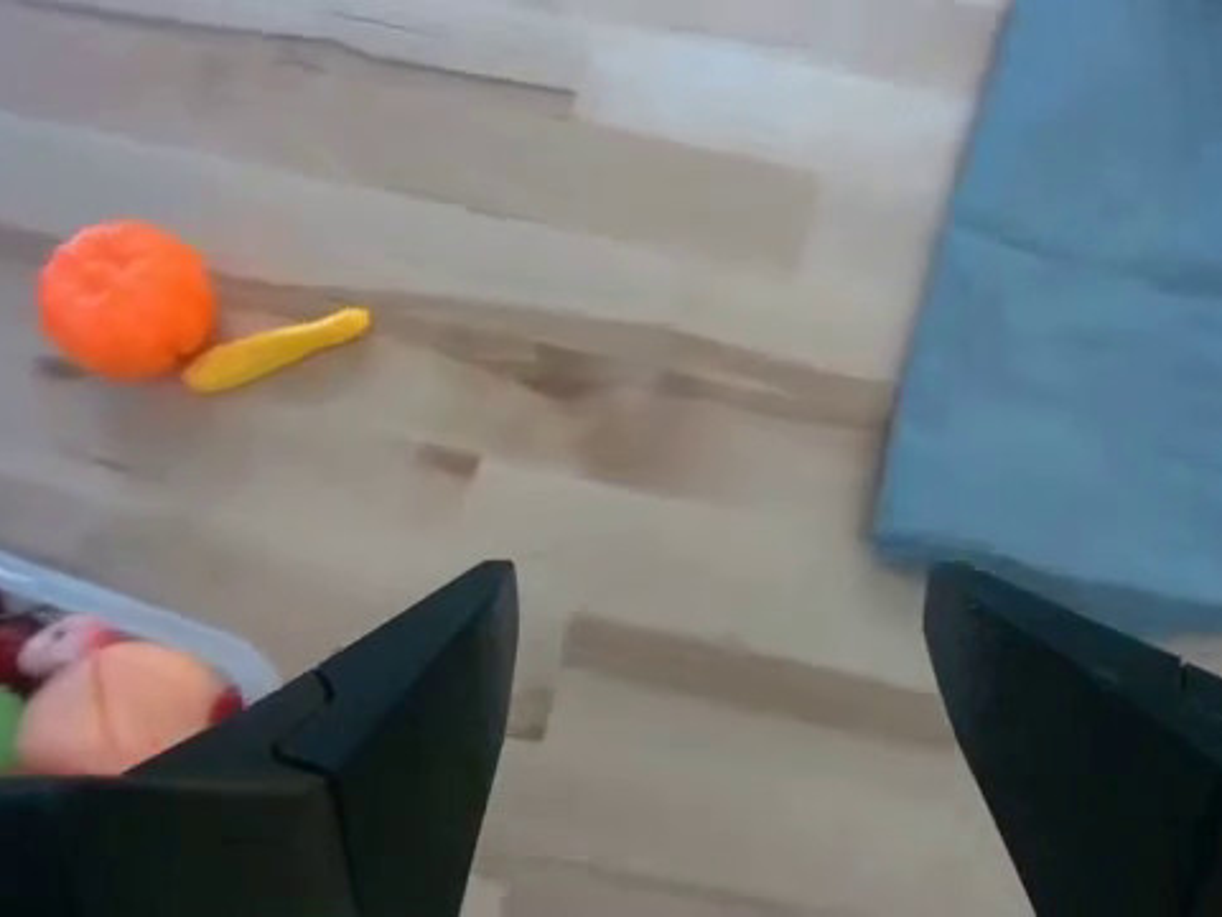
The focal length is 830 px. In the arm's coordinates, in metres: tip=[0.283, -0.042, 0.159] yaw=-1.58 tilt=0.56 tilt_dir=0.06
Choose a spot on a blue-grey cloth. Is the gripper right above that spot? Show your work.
Blue-grey cloth: at (1085, 462)
Going straight down, the gripper lands at: (721, 612)
Gap right in the image ≈ 0.124 m
Gap up in the image ≈ 0.050 m
Image right, in the arm's axes = (cos(yaw), sin(yaw)) = (cos(-1.58), sin(-1.58)) = (-0.009, -1.000)
Image up, in the arm's axes = (-sin(yaw), cos(yaw)) = (1.000, -0.009)
Move = gap right × image right + gap up × image up = 0.124 × (-0.009, -1.000) + 0.050 × (1.000, -0.009) = (0.049, -0.124) m
Target = tip + move = (0.283, -0.042) + (0.049, -0.124) = (0.332, -0.166) m
Distance to move = √(0.049² + (-0.124)²) = 0.133 m
Lined up (within 0.02 m)? 0.133 ≥ 0.02, so no
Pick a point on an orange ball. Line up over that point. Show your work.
Orange ball: at (123, 289)
Going straight down, the gripper lands at: (721, 612)
Gap right in the image ≈ -0.189 m
Gap up in the image ≈ 0.099 m
Image right, in the arm's axes = (cos(yaw), sin(yaw)) = (cos(-1.58), sin(-1.58)) = (-0.009, -1.000)
Image up, in the arm's axes = (-sin(yaw), cos(yaw)) = (1.000, -0.009)
Move = gap right × image right + gap up × image up = -0.189 × (-0.009, -1.000) + 0.099 × (1.000, -0.009) = (0.101, 0.188) m
Target = tip + move = (0.283, -0.042) + (0.101, 0.188) = (0.384, 0.146) m
Distance to move = √(0.101² + 0.188²) = 0.213 m
Lined up before moving (within 0.02 m)? 0.213 ≥ 0.02, so no
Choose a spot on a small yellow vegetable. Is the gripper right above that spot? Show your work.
Small yellow vegetable: at (258, 355)
Going straight down, the gripper lands at: (721, 612)
Gap right in the image ≈ -0.159 m
Gap up in the image ≈ 0.086 m
Image right, in the arm's axes = (cos(yaw), sin(yaw)) = (cos(-1.58), sin(-1.58)) = (-0.009, -1.000)
Image up, in the arm's axes = (-sin(yaw), cos(yaw)) = (1.000, -0.009)
Move = gap right × image right + gap up × image up = -0.159 × (-0.009, -1.000) + 0.086 × (1.000, -0.009) = (0.087, 0.158) m
Target = tip + move = (0.283, -0.042) + (0.087, 0.158) = (0.370, 0.116) m
Distance to move = √(0.087² + 0.158²) = 0.180 m
Lined up (within 0.02 m)? 0.180 ≥ 0.02, so no
